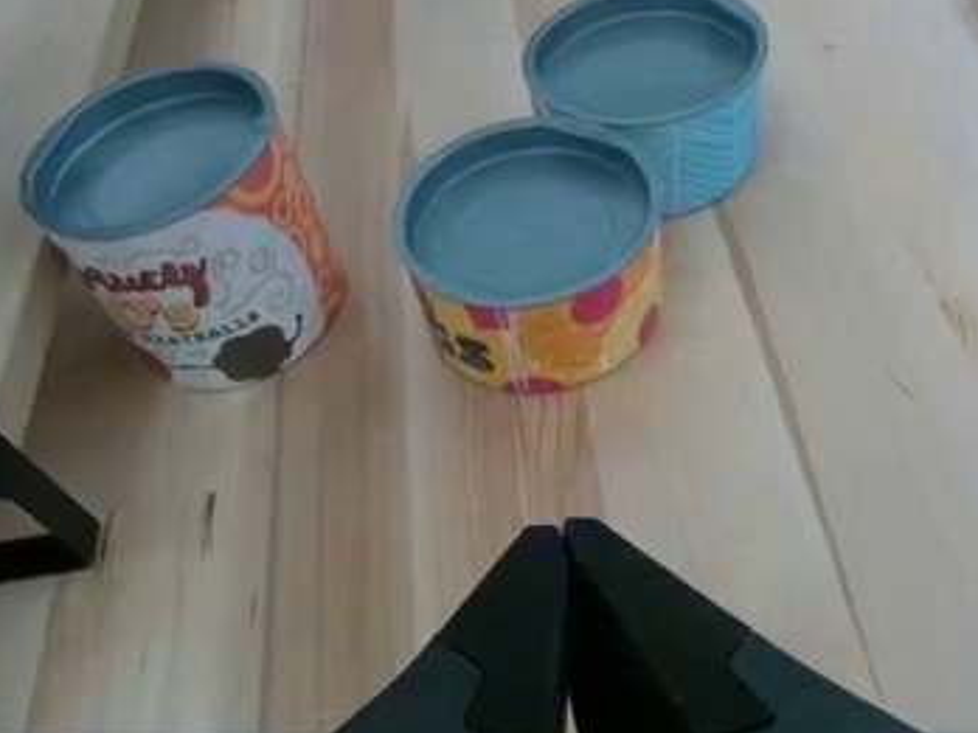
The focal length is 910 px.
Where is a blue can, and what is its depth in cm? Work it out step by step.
Position in the image: (647, 54)
Opposite edges: (577, 3), (759, 153)
Apparent span = √((759 - 577)² + (153 - 3)²) = 236 px
True span ≈ 6.8 cm
Depth = focal length · true span / apparent span = 910 · 6.8 / 236 = 26.2 cm
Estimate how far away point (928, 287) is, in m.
0.222
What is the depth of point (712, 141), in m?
0.236
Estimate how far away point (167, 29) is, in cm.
36.8
